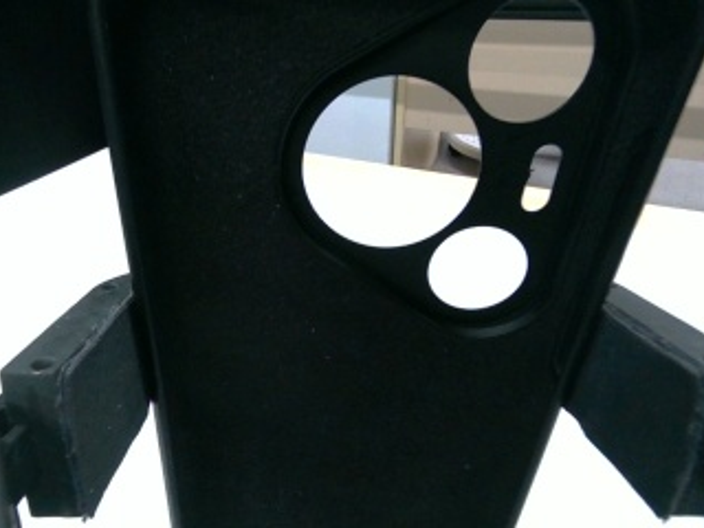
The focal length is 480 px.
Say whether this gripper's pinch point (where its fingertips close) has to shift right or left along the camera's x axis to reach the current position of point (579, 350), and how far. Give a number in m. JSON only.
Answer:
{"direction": "right", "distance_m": 0.038}

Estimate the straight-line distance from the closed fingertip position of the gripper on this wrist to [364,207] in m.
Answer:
0.32

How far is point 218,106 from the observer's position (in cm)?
6.0

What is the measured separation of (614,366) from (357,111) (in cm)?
152.8

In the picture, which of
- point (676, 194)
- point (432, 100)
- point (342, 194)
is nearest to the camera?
point (342, 194)

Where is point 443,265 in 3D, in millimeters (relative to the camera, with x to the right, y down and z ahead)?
(65, 1, 350)

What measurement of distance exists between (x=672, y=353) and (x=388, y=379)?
40 millimetres

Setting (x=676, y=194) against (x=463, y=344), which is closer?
(x=463, y=344)

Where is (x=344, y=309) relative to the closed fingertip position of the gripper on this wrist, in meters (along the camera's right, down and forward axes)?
(0.000, 0.001, -0.038)

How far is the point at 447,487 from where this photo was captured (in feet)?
0.30

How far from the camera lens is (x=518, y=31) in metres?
1.27

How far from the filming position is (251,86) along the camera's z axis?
2.35 inches

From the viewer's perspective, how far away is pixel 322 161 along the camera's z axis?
56.2 centimetres

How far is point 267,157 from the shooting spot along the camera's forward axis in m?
0.06

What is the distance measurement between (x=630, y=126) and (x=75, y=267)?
37.0 centimetres

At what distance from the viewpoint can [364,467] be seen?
0.293ft

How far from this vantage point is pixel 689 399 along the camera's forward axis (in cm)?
6.7

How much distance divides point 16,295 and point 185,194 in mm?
326

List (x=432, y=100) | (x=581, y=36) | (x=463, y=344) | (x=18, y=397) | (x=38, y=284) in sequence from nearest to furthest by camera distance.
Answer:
1. (x=18, y=397)
2. (x=463, y=344)
3. (x=38, y=284)
4. (x=581, y=36)
5. (x=432, y=100)

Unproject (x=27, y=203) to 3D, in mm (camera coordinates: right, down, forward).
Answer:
(-311, -58, 430)

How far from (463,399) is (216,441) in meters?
0.04

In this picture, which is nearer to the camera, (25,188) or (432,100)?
(25,188)

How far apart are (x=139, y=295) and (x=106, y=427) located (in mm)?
20

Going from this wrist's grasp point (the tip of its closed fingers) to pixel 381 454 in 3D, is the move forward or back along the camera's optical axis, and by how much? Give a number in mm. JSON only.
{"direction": "back", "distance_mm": 25}

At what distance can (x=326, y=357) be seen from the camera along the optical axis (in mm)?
78

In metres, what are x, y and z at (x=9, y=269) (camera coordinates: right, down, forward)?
(-0.259, 0.004, 0.338)

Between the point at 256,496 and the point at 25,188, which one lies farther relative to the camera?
the point at 25,188
